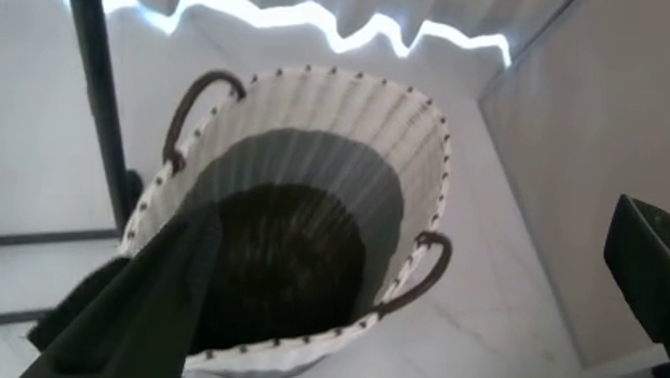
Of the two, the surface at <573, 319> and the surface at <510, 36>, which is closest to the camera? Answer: The surface at <573, 319>.
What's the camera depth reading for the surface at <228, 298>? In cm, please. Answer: 97.5 cm.
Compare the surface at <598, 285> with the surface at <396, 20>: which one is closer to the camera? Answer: The surface at <598, 285>.
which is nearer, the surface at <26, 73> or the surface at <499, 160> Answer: The surface at <26, 73>.
